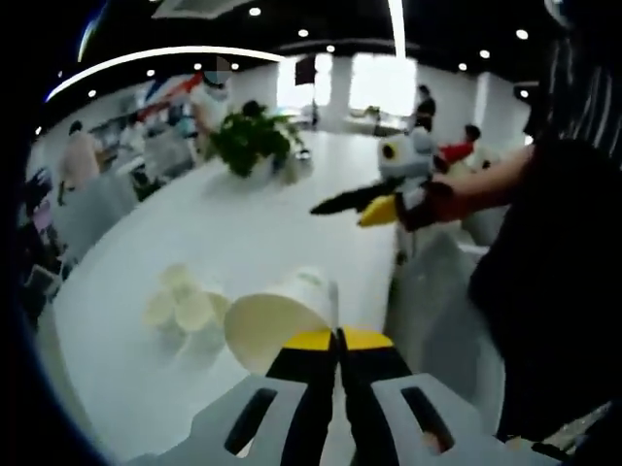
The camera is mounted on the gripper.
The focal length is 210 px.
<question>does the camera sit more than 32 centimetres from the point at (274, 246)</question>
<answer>Yes</answer>
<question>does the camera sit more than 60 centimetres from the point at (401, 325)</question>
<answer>No</answer>
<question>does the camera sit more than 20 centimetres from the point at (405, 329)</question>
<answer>Yes</answer>
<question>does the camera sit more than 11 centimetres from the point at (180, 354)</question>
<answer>Yes</answer>
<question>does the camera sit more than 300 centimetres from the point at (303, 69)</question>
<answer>No</answer>
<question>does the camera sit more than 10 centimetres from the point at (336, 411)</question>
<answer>Yes</answer>
